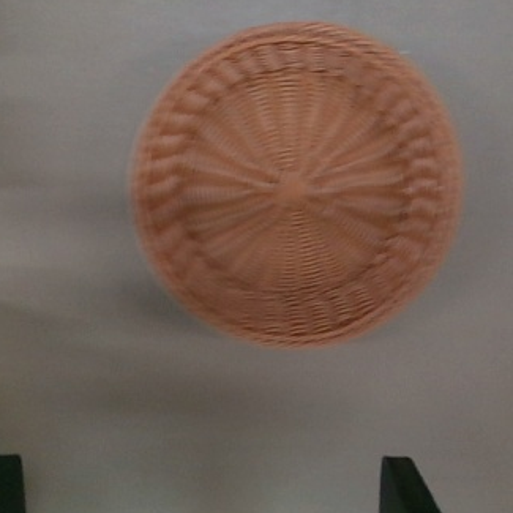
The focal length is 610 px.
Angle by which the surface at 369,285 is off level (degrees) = 44°
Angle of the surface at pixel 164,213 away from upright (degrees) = 36°
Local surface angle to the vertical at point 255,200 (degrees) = 88°
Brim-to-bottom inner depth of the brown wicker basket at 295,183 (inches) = 1.9 inches
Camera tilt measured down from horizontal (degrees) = 74°
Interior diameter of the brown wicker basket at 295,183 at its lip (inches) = 10.8 inches
